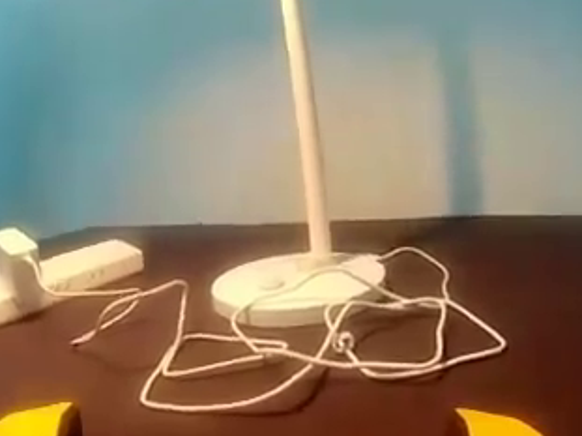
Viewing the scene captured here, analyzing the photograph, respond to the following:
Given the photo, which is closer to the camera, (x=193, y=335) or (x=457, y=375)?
(x=457, y=375)

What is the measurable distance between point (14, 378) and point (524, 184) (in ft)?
2.163

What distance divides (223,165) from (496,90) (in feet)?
1.677

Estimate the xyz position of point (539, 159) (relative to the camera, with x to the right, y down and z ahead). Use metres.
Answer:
(0.382, -0.091, 0.516)

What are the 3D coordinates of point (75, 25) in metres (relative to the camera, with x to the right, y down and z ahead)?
(-0.576, -0.537, 0.874)

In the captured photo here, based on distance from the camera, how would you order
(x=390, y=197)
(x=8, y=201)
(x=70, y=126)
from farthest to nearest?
(x=8, y=201), (x=70, y=126), (x=390, y=197)

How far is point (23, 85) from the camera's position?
102.4cm

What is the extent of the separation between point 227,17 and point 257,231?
41.7cm

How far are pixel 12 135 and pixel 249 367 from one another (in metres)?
1.341

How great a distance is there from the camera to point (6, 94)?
108.6 cm

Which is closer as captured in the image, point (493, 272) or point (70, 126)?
point (493, 272)

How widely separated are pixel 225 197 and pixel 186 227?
0.327 ft

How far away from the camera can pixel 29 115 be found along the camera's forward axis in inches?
40.58

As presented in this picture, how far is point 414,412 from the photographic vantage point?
160 mm

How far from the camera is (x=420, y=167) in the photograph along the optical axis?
60.2 cm

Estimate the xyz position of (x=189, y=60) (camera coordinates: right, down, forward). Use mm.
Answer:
(-201, -323, 744)

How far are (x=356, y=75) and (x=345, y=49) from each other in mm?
50

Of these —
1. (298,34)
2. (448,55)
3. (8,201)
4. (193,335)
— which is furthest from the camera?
(8,201)

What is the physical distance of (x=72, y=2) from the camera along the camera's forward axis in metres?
0.866

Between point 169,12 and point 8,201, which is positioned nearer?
point 169,12

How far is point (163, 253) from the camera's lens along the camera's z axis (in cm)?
53.6

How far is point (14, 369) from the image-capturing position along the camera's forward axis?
0.701 feet

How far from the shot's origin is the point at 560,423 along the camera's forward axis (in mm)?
126
